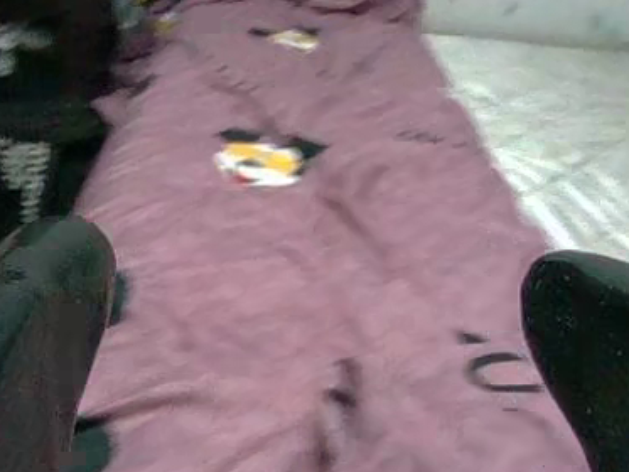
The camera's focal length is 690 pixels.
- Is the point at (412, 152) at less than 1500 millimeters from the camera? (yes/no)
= yes
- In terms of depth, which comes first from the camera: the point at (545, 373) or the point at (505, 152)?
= point at (545, 373)
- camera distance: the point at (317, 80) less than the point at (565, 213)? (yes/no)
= no
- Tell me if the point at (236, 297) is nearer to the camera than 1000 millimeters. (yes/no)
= yes
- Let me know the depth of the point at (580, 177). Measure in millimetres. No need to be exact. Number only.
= 820
